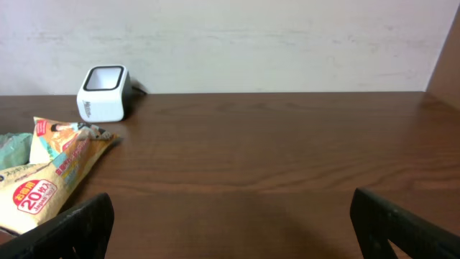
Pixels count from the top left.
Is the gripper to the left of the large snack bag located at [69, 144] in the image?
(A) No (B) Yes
(A)
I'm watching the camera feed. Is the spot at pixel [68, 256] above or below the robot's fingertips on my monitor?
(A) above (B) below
(B)
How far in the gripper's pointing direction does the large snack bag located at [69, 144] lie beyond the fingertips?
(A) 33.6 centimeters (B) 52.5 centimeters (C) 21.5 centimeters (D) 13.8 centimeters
(C)
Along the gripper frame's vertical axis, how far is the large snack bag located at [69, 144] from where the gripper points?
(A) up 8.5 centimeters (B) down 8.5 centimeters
(B)
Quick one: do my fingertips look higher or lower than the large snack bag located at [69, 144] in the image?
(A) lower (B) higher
(A)
